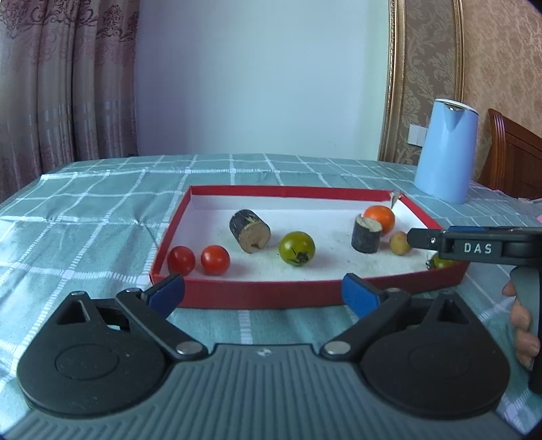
> A mislabeled point sits on the green tomato at [296, 246] although it was supposed to mark the small round brown fruit at [399, 246]. Is the mistake an offset to the left or right?
left
> For someone opposite the camera, to bring the green tomato at [296, 246] closer to the small round brown fruit at [399, 246], should I say move it to your right or left?
left
